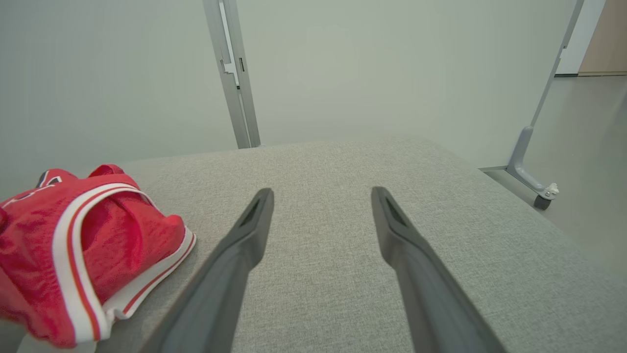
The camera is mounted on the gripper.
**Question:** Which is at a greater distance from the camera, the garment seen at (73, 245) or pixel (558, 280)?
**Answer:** pixel (558, 280)

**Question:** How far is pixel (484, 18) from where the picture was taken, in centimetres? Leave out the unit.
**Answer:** 66

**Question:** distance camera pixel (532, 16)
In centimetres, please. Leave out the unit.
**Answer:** 66

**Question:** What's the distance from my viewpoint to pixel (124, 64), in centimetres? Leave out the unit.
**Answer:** 63

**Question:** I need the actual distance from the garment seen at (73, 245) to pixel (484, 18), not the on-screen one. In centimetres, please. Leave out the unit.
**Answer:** 96

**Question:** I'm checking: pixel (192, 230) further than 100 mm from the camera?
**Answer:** yes

